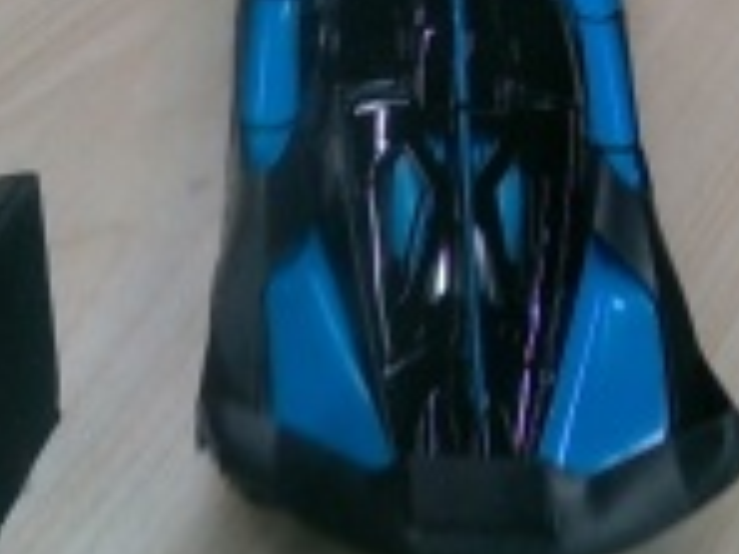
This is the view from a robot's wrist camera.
Is pixel (661, 252) in excess of 7 cm from the lens? Answer yes or no.

yes

Is pixel (197, 531) in excess of 8.7 cm from the lens? Answer yes or no.

yes

Is pixel (187, 416) in excess of 10 cm from the lens? Answer yes or no.

yes

Is pixel (531, 376) in excess of 19 cm from the lens? Answer yes or no.

no

Is pixel (332, 12) in excess of 10 cm from the lens? Answer yes or no.

yes

Is pixel (636, 416) in excess of 6 cm from the lens? Answer yes or no.

yes

